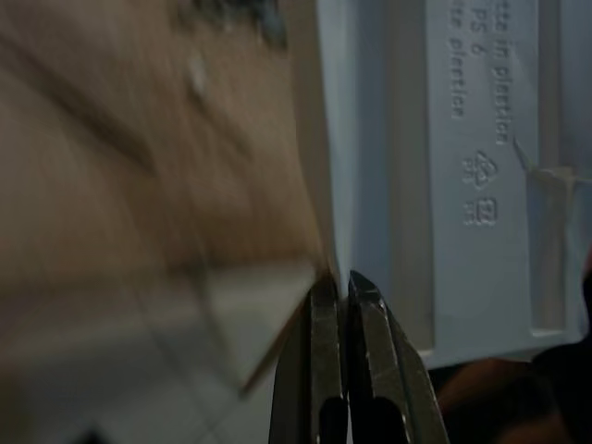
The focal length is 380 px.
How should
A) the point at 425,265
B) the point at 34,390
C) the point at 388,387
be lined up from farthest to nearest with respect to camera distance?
the point at 34,390 > the point at 425,265 > the point at 388,387

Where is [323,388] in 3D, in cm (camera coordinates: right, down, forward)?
(0.4, 3.1, 6.9)

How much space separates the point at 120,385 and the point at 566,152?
0.93 meters

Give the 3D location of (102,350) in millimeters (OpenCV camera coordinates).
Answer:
(-420, 274, 796)

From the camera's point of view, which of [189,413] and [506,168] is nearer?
[506,168]

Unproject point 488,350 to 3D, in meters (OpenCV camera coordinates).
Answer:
(0.063, 0.043, 0.125)

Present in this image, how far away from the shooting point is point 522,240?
0.414 ft

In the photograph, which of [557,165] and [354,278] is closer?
[354,278]

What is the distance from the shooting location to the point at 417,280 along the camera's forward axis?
12.0cm

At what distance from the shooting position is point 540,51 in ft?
0.41

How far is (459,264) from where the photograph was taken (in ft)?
0.40

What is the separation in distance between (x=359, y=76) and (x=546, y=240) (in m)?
0.08

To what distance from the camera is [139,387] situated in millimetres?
821

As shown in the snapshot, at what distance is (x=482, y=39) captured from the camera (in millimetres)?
121

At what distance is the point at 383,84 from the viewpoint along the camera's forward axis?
117 mm

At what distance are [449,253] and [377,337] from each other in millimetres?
57

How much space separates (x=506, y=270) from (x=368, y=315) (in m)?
0.07

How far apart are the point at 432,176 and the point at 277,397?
83mm

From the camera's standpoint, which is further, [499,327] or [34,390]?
[34,390]

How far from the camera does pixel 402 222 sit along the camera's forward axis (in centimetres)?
12.0

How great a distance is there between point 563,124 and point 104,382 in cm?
94.2

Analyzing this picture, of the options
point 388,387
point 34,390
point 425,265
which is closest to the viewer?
point 388,387

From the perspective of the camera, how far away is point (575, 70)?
12.6 centimetres
